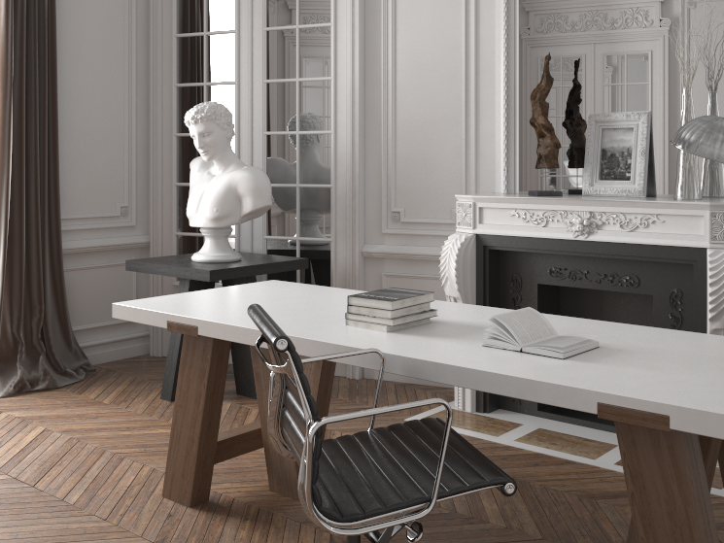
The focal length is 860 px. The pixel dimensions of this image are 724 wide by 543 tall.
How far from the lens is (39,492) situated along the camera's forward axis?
3.57 metres

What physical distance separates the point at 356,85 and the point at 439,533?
2825mm

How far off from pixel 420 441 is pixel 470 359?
271mm

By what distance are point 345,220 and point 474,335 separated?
2518mm

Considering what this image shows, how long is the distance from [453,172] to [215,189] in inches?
54.4

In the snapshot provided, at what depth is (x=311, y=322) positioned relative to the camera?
3.09m

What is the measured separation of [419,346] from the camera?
2690 millimetres

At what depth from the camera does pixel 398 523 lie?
2044 mm

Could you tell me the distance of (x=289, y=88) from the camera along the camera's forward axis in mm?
5331

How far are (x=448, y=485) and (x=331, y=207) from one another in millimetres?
3312

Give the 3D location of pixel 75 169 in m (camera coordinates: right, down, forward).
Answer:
(-1.84, -0.65, 5.49)

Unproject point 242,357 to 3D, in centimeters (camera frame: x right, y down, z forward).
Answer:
(-67, 48, 495)

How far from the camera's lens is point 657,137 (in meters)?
4.23

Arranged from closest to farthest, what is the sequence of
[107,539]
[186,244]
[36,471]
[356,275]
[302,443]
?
1. [302,443]
2. [107,539]
3. [36,471]
4. [356,275]
5. [186,244]

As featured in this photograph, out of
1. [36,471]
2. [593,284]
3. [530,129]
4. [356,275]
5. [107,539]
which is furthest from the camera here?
[356,275]

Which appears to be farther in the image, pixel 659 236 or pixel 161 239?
pixel 161 239

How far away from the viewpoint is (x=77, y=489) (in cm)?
360

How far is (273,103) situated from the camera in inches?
212

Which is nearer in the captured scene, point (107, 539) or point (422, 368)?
point (422, 368)

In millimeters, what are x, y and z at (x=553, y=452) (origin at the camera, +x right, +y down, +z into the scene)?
(867, 810, 4017)

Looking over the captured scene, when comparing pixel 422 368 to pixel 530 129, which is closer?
pixel 422 368

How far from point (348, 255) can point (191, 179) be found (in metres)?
1.05

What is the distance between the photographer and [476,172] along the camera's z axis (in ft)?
16.2
